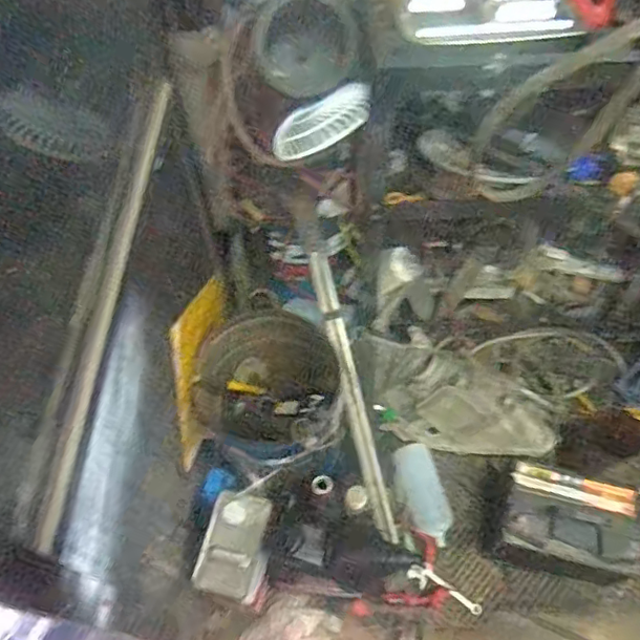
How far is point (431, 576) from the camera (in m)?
1.270
